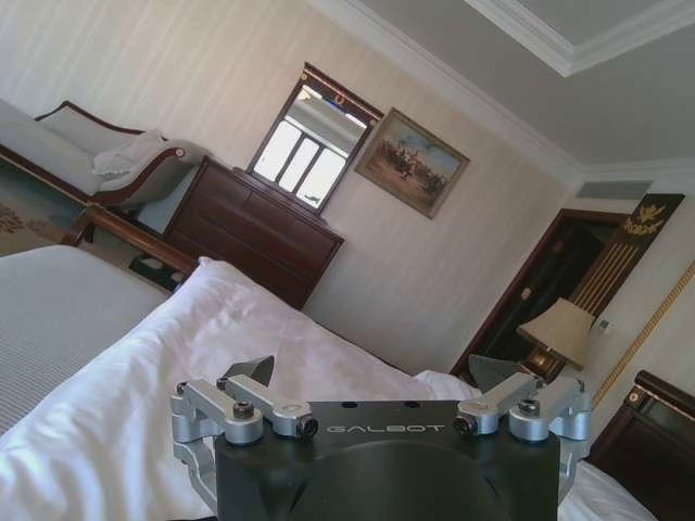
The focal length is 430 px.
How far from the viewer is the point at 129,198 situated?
2729 mm

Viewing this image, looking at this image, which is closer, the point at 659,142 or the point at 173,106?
the point at 659,142

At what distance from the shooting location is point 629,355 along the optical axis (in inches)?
92.27

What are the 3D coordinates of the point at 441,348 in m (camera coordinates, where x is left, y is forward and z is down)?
(-0.829, 3.891, 0.748)

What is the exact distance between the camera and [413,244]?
3.70 m

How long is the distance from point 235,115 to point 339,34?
1039 mm

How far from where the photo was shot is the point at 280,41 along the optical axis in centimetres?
331.0

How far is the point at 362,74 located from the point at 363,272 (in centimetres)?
162.0

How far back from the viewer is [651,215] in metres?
2.74

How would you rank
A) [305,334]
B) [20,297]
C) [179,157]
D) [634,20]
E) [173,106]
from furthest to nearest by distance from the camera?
[173,106], [179,157], [634,20], [305,334], [20,297]

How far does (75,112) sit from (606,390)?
402.5 cm

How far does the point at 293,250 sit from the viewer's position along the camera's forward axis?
315.9cm

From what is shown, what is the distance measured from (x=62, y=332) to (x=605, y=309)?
9.309ft

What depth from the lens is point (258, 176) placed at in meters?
3.42

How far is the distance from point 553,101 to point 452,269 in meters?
1.52

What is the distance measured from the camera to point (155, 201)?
3.24m

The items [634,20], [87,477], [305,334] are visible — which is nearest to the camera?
[87,477]

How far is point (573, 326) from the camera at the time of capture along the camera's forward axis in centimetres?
246.8

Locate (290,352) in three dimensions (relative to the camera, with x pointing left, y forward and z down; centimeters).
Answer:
(17.7, 127.4, 25.4)

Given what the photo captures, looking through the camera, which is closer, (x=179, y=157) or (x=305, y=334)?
(x=305, y=334)

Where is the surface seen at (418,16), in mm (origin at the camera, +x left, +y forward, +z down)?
(-474, 2948, -1736)

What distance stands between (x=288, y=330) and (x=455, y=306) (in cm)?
266.2

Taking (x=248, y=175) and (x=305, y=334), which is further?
(x=248, y=175)
